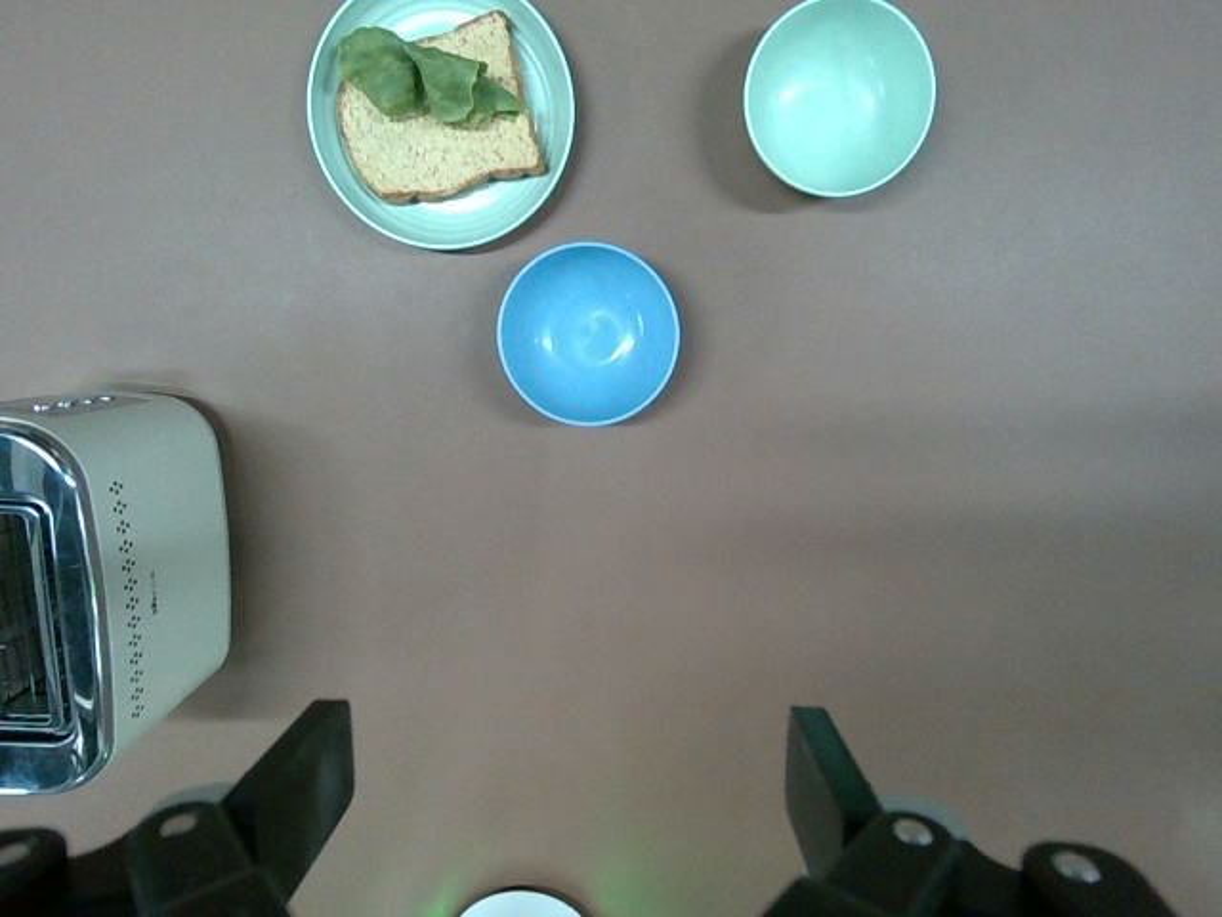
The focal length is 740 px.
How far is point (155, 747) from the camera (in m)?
0.669
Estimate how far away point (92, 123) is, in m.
0.567
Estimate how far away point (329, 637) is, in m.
0.650
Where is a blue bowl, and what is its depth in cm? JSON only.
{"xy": [587, 325], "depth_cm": 59.1}
